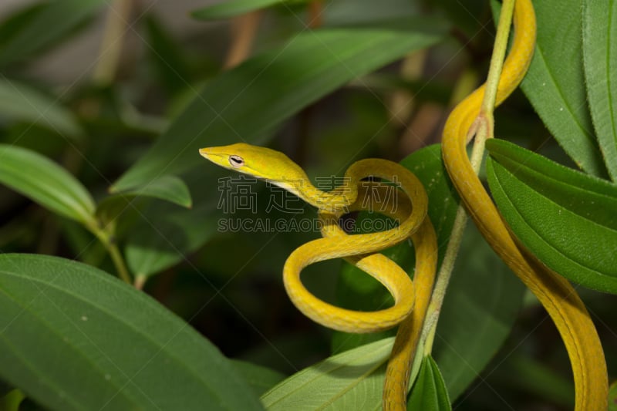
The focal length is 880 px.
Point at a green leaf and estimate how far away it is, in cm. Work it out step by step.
Position in the image: (270, 94)
Edges: (115, 184), (434, 34)
Apparent size = √((434 - 115)² + (184 - 34)²) = 353 px
True size ≈ 12.5 cm
Depth = focal length × true size / apparent size = 880 × 12.5 / 353 = 31.2 cm
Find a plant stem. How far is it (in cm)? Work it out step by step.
Position in the image: (110, 249)
Edges: (92, 220), (132, 283)
Apparent size = √((132 - 92)² + (283 - 220)²) = 75 px
True size ≈ 2.6 cm
Depth = focal length × true size / apparent size = 880 × 2.6 / 75 = 30.5 cm
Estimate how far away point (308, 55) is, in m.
0.326
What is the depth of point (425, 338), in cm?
24.5
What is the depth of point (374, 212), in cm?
25.4
